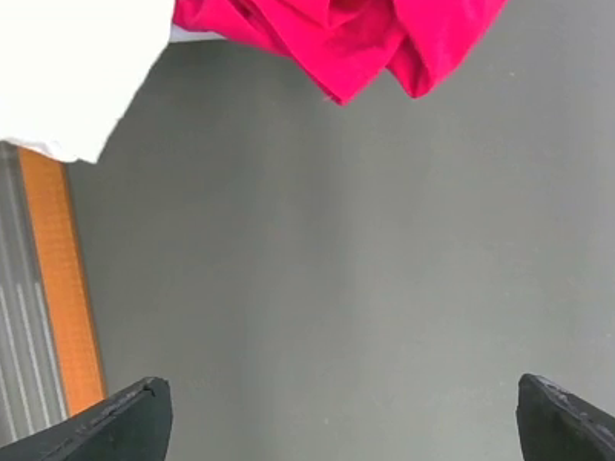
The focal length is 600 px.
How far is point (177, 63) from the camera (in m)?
0.343
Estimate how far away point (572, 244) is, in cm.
38.7
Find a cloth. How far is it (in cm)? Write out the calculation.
Pixel: (355, 11)
Endpoints: (178, 24), (490, 24)
Apparent size = 490 - 178 = 312 px
Real size ≈ 12.7 cm
Distance = focal length · real size / apparent size = 600 · 12.7 / 312 = 24.4 cm
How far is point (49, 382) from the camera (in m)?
0.346
